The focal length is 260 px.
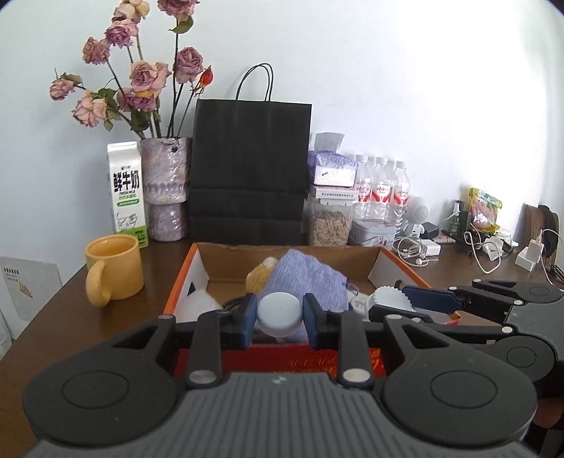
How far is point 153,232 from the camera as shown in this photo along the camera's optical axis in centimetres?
57.7

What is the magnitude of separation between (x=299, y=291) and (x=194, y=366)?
0.736ft

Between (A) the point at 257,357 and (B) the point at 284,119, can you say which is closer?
(A) the point at 257,357

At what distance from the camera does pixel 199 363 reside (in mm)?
64

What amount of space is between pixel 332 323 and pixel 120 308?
35.6cm

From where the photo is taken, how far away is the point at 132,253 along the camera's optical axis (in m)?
0.352

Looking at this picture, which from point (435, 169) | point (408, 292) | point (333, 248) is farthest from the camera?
point (435, 169)

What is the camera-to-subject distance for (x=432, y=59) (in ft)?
1.901

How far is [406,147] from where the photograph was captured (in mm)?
674

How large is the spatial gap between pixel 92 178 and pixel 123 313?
0.502 m

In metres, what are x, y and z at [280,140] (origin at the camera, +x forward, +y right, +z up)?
(0.533, 0.001, 0.201)

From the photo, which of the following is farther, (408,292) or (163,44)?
(163,44)

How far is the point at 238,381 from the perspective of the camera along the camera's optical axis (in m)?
0.057

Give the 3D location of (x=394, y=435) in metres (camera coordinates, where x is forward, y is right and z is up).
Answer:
(0.037, 0.023, -0.040)

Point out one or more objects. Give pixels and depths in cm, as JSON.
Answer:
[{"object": "purple cloth", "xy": [303, 278], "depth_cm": 30.7}]

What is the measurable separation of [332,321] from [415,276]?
12.10 inches

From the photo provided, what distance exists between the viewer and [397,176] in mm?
671

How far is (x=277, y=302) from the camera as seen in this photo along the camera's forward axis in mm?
125
